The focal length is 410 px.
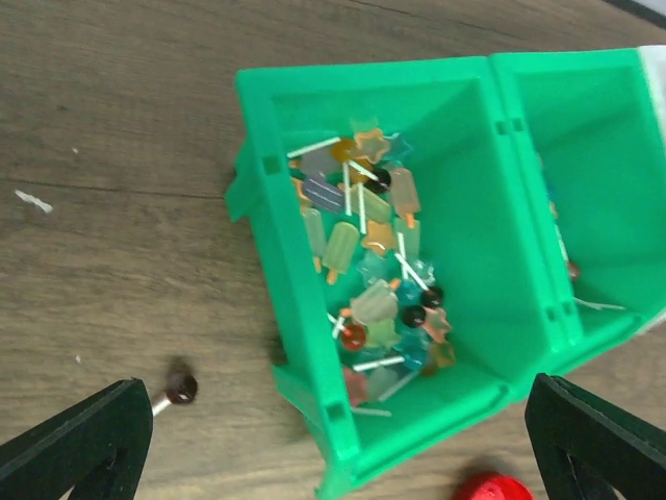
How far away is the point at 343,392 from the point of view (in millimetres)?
145

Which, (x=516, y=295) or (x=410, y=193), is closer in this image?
(x=516, y=295)

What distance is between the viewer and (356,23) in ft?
0.842

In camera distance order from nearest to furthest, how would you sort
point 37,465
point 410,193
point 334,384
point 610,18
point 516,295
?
point 37,465
point 334,384
point 516,295
point 410,193
point 610,18

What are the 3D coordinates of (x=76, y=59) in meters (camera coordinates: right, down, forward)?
(-0.124, -0.092, 0.192)

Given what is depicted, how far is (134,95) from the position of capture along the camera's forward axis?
0.201 metres

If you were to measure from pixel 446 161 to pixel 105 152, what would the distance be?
6.73 inches

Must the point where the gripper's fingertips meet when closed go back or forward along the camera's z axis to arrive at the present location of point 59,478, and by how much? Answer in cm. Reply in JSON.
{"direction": "back", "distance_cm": 2.9}

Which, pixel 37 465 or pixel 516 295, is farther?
pixel 516 295

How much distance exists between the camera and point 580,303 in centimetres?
28.3

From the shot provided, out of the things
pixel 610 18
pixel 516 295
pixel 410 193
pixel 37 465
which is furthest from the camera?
pixel 610 18

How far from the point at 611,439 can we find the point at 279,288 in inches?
6.03

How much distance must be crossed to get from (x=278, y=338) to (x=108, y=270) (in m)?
0.088

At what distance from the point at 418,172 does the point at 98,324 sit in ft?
0.610

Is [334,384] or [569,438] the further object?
[334,384]

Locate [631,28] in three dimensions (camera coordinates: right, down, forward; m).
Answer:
(0.277, -0.212, 0.381)

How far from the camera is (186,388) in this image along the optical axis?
186mm

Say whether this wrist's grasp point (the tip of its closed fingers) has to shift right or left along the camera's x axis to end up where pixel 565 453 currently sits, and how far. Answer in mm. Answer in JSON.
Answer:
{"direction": "right", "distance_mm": 45}

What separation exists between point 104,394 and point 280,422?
143 mm

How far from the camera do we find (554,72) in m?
0.207

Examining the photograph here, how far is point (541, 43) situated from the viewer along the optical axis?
0.325 metres

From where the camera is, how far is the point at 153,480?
0.186 metres

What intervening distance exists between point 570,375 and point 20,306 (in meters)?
0.339

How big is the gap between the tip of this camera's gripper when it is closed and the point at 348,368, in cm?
12.4

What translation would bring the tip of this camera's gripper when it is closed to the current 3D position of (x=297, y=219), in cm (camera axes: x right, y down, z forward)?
(-1.5, -4.7, 5.0)

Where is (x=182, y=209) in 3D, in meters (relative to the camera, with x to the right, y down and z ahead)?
(-0.078, -0.022, 0.204)

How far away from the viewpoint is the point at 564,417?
0.080m
